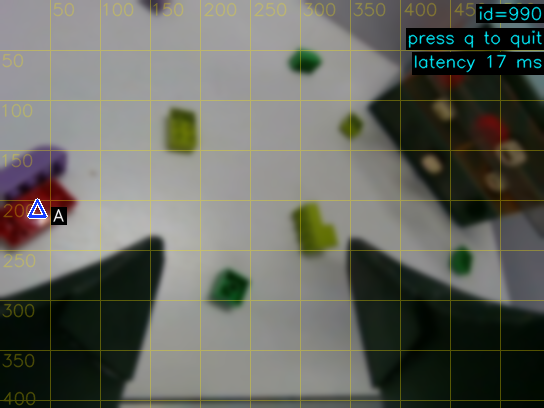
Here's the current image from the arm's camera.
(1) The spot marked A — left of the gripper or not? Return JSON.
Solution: {"estimate": true}
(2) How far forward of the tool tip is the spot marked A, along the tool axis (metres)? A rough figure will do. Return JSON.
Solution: {"estimate_m": 0.10}
